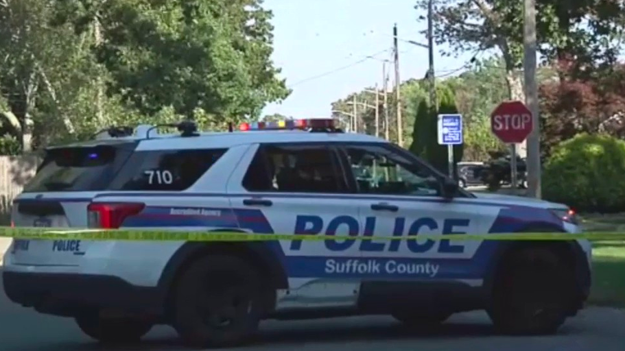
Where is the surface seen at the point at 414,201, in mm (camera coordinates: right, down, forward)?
(937, 242, 12332)

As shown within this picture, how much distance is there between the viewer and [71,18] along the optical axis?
43.7m

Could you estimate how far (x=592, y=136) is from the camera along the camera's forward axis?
38.7 metres

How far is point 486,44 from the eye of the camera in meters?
49.8

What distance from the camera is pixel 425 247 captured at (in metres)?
12.3

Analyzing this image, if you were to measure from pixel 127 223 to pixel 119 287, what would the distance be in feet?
1.79

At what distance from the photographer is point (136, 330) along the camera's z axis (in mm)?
12797

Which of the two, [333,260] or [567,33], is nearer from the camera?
[333,260]

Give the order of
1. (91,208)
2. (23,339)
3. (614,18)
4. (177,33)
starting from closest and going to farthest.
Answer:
(91,208), (23,339), (614,18), (177,33)

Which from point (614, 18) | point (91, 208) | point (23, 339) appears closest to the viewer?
point (91, 208)

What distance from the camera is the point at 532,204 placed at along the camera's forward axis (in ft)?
41.9

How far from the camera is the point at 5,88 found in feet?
149

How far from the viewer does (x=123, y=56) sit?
43.3m

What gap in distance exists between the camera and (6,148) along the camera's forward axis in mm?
48604

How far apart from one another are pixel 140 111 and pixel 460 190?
102 ft

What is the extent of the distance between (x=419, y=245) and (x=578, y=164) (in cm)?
2547

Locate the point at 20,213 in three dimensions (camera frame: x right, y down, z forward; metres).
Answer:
(-2.60, 0.34, 11.95)

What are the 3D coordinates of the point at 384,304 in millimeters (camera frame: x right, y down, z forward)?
(658, 1175, 12274)

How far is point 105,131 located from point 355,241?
2.60 meters

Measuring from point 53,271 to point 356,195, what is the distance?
279 centimetres

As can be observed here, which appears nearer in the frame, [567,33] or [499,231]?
[499,231]

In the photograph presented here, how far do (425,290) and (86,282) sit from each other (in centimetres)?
312
